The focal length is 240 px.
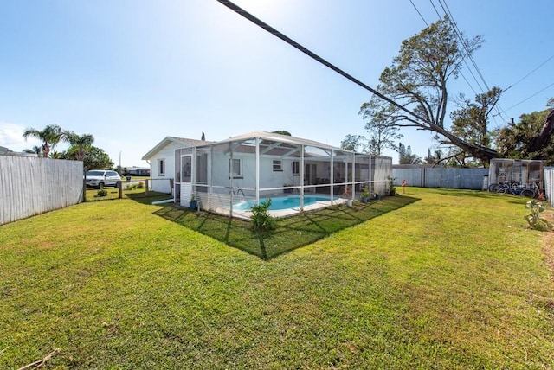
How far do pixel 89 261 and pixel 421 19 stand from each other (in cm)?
1062

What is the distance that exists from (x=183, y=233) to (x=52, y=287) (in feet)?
8.68

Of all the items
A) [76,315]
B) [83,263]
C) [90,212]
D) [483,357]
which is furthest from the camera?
[90,212]

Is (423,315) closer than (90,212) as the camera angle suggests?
Yes

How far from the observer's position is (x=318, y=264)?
3900mm

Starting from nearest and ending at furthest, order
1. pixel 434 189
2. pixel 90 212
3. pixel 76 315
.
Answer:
pixel 76 315 < pixel 90 212 < pixel 434 189

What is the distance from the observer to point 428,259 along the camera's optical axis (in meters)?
4.16

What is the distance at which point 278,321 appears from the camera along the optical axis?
8.09 feet

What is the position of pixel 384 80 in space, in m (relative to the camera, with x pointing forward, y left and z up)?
(22.06, -10.08, 9.76)

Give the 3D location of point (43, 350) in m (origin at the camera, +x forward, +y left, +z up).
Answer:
(2.03, 2.01, -1.43)

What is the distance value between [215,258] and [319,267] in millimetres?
1801

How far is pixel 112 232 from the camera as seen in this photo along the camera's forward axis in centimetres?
557

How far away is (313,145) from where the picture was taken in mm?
8883

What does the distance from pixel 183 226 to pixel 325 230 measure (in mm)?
3829

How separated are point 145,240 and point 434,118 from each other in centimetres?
2510

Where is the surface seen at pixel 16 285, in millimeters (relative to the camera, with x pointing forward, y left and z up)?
(3102, 3421, -1326)

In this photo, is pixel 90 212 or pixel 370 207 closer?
pixel 90 212

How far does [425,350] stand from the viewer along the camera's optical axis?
208cm

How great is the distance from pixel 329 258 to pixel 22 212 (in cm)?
890

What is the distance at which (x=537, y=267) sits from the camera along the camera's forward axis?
390cm

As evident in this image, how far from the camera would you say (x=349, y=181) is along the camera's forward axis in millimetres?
15039

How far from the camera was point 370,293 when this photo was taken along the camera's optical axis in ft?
9.83

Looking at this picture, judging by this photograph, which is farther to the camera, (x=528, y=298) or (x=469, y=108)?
(x=469, y=108)
